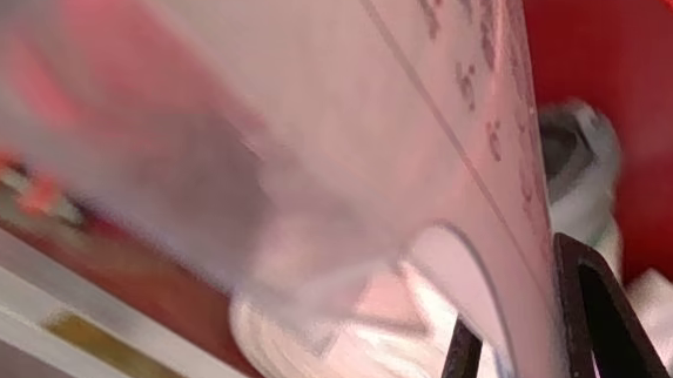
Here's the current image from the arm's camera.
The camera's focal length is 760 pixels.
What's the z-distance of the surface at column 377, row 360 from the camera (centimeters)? about 48.8 cm
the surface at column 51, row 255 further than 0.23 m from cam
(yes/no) yes
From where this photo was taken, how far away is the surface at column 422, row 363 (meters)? about 0.481 m
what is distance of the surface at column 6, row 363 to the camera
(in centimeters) about 48.7 cm
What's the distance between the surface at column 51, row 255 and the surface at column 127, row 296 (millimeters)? about 45 mm
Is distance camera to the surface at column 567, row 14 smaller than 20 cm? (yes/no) no
